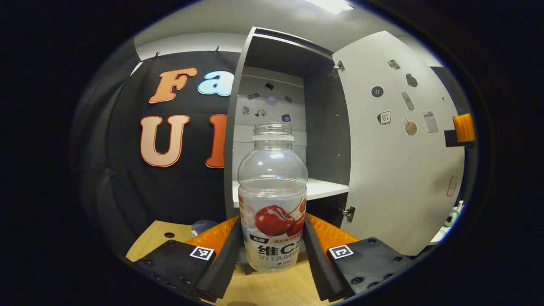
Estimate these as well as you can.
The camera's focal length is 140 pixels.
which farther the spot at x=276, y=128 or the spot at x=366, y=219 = The spot at x=366, y=219.
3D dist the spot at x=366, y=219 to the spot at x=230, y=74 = 1024 mm.
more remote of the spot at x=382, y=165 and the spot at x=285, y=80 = The spot at x=285, y=80.
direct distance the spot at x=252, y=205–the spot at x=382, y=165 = 328 mm.
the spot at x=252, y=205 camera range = 94 mm.
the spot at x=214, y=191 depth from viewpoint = 598 mm.
